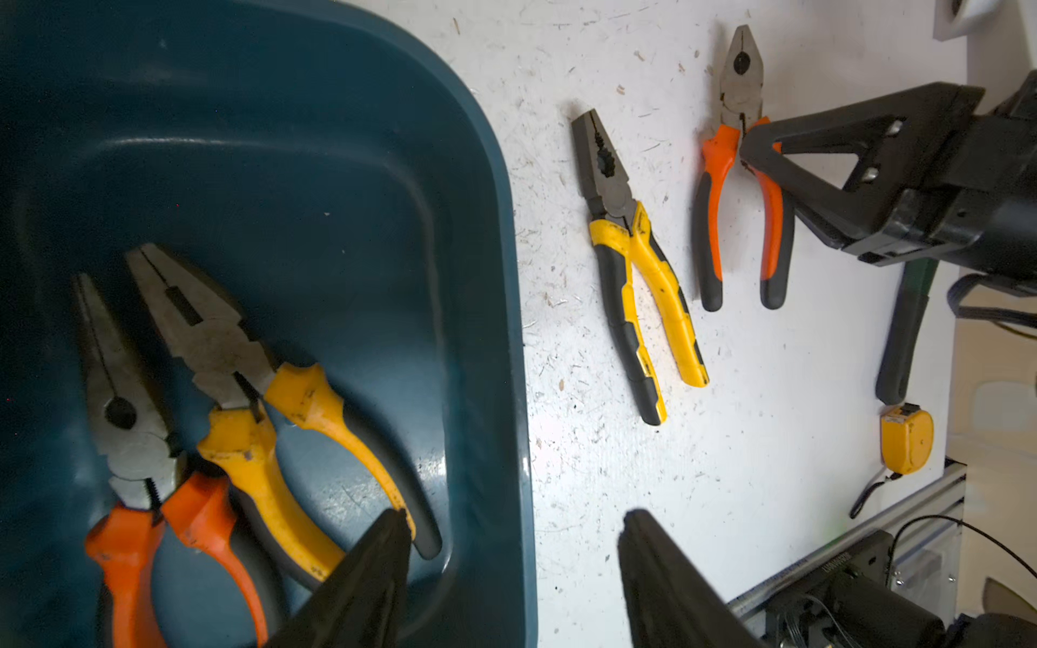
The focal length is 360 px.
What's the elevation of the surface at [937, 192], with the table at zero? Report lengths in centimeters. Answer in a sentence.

Its height is 9.9 cm.

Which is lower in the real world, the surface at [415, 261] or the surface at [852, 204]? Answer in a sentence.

It's the surface at [415, 261].

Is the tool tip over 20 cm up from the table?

no

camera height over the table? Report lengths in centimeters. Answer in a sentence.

The camera is at 18.1 cm.

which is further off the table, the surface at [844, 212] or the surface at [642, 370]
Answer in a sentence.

The surface at [844, 212] is higher.

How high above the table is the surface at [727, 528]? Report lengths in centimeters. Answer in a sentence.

Its height is 0.0 cm.

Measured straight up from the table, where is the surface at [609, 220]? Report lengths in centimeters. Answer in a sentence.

Its height is 1.5 cm.

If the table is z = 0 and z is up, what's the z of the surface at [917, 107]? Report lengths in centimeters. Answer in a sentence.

It's 9.0 cm up.

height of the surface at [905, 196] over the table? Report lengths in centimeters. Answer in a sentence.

It's 9.2 cm up.

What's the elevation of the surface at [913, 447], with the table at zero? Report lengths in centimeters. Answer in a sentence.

Its height is 2.1 cm.

